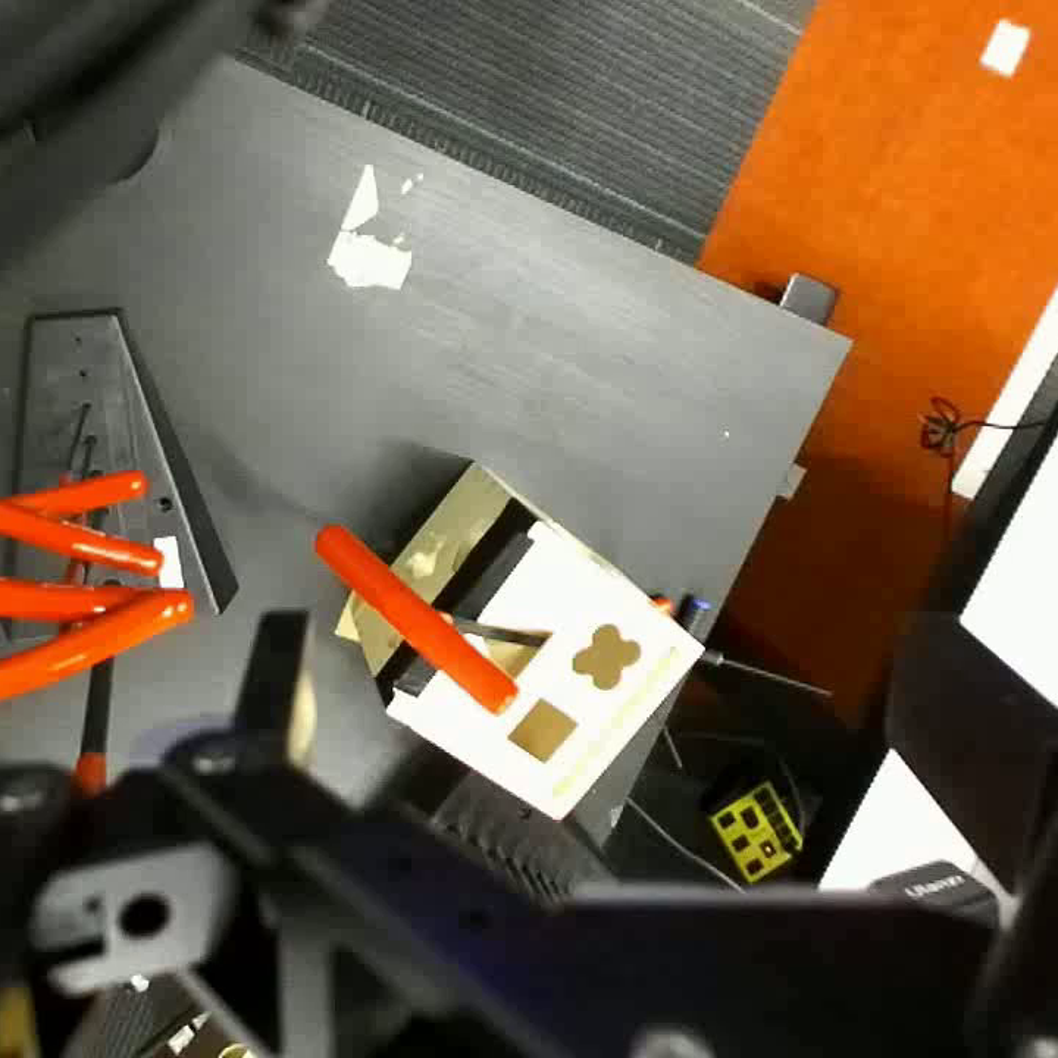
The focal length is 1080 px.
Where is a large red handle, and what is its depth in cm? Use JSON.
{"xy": [346, 553], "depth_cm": 53.0}
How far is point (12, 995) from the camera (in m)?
0.084
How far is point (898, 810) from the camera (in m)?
1.033
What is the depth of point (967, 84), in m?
1.564
